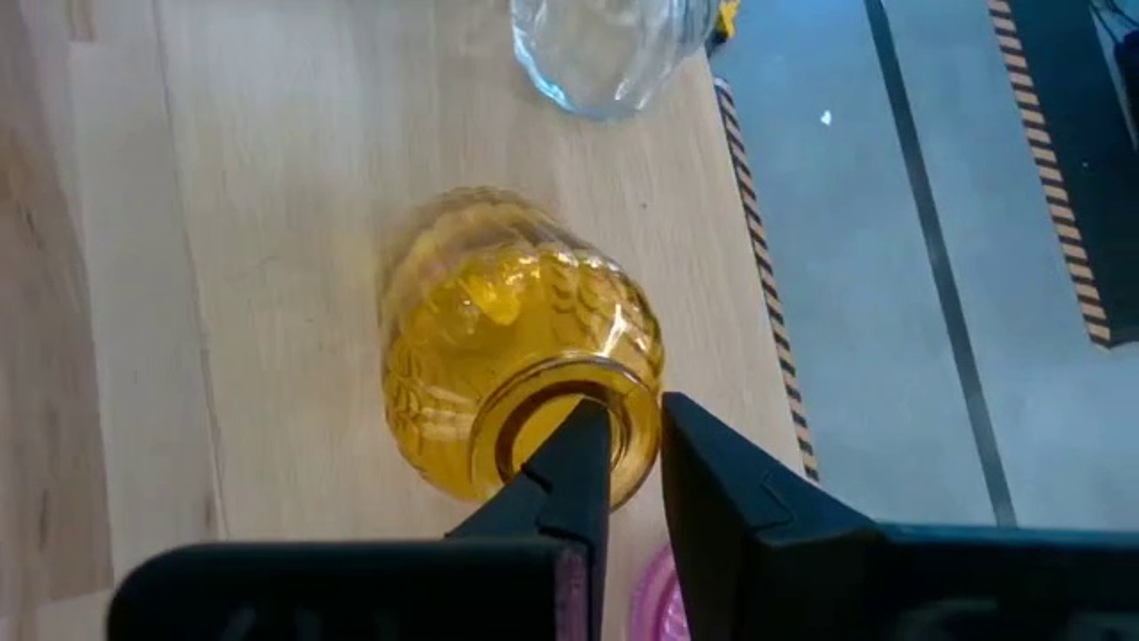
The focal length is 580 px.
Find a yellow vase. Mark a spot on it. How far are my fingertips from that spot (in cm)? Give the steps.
Where the fingertips would meet: pixel (637, 420), depth ≈ 10.9 cm
Yellow vase: pixel (520, 330), depth ≈ 10.5 cm
Ahead = object depth − fingertip depth = 10.5 − 10.9 = -0.4 cm
Right of the fingertips ≈ -2.2 cm
Down from the fingertips ≈ -1.7 cm
Straight-line distance = √(ahead² + right² + down²) = √((-0.4)² + (-2.2)² + (-1.7)²) = 2.8 cm
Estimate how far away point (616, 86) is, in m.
0.206
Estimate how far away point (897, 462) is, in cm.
145.1
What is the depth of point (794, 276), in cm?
144.2
